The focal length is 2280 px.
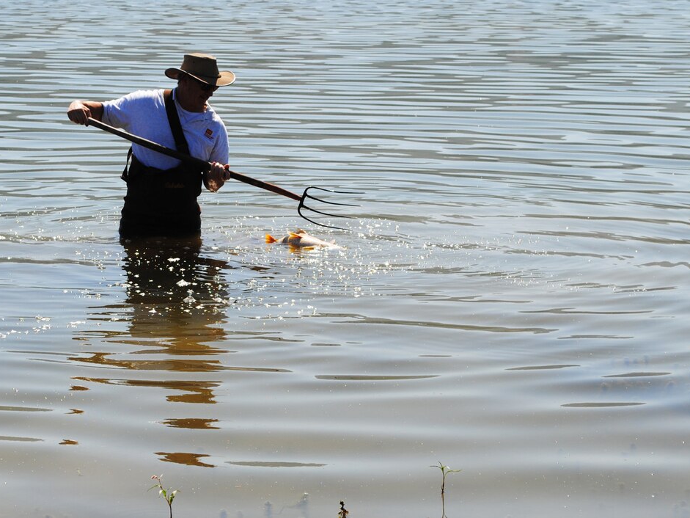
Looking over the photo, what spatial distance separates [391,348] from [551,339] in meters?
1.01

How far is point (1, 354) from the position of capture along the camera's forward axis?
1266 centimetres

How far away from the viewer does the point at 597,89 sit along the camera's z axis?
3767cm

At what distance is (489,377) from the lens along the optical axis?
12050mm

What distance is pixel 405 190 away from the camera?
78.6 feet

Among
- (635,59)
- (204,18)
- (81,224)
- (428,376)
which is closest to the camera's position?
(428,376)

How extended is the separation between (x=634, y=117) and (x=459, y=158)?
6.14m

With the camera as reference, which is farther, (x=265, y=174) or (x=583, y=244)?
(x=265, y=174)

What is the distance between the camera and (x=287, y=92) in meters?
36.5

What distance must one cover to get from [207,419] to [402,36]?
146 ft

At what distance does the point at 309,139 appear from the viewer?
29.2 metres

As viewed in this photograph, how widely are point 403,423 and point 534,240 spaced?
8850mm

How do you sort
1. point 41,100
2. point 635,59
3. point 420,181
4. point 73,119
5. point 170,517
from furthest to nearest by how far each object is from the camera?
1. point 635,59
2. point 41,100
3. point 420,181
4. point 73,119
5. point 170,517

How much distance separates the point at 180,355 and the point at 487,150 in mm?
15579

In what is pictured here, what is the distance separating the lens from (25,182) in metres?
24.1

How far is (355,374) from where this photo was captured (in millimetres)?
12172

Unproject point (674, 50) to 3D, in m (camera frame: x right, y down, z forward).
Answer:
(6.99, -4.42, 48.47)

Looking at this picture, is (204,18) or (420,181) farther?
(204,18)

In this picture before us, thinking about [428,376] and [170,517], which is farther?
[428,376]

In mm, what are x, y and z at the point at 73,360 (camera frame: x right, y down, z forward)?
(-1484, 556, 12471)

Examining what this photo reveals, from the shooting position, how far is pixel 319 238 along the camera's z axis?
64.8ft

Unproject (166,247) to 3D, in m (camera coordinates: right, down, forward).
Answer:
(-1.45, -0.09, 18.45)

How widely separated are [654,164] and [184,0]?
54.5 m
